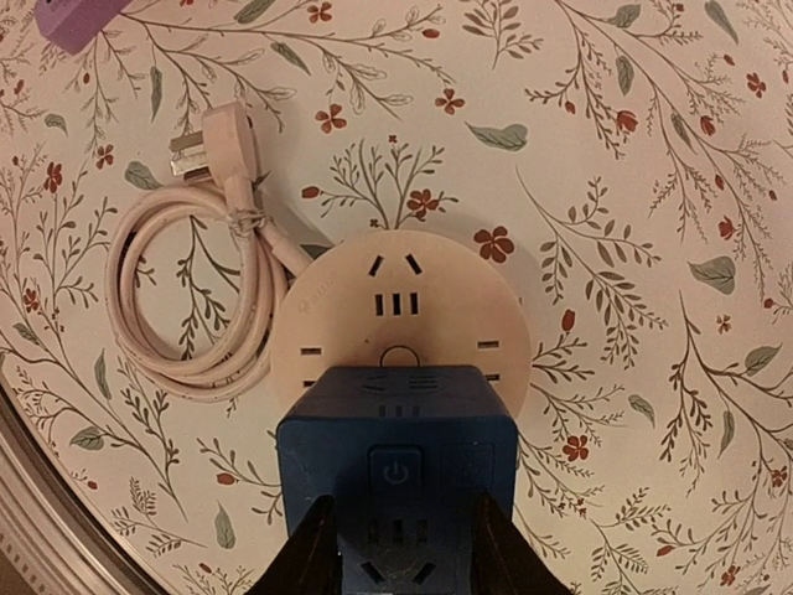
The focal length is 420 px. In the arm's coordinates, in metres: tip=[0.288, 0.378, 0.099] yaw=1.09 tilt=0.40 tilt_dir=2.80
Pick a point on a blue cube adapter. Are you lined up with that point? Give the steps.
Blue cube adapter: at (397, 477)
Where the gripper would land: (403, 510)
Gap right in the image ≈ -0.002 m
Gap up in the image ≈ 0.009 m
Image right, in the arm's axes = (cos(yaw), sin(yaw)) = (cos(1.09), sin(1.09)) = (0.462, 0.887)
Image up, in the arm's axes = (-sin(yaw), cos(yaw)) = (-0.887, 0.462)
Move = gap right × image right + gap up × image up = -0.002 × (0.462, 0.887) + 0.009 × (-0.887, 0.462) = (-0.009, 0.002) m
Target = tip + move = (0.288, 0.378) + (-0.009, 0.002) = (0.279, 0.380) m
Distance to move = √((-0.009)² + 0.002²) = 0.009 m
Lined up (within 0.02 m)? 0.009 < 0.02, so yes
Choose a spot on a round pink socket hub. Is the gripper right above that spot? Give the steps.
Round pink socket hub: at (403, 298)
Where the gripper would land: (403, 510)
Gap right in the image ≈ -0.003 m
Gap up in the image ≈ 0.050 m
Image right, in the arm's axes = (cos(yaw), sin(yaw)) = (cos(1.09), sin(1.09)) = (0.462, 0.887)
Image up, in the arm's axes = (-sin(yaw), cos(yaw)) = (-0.887, 0.462)
Move = gap right × image right + gap up × image up = -0.003 × (0.462, 0.887) + 0.050 × (-0.887, 0.462) = (-0.046, 0.020) m
Target = tip + move = (0.288, 0.378) + (-0.046, 0.020) = (0.242, 0.398) m
Distance to move = √((-0.046)² + 0.020²) = 0.050 m
Lined up (within 0.02 m)? 0.050 ≥ 0.02, so no
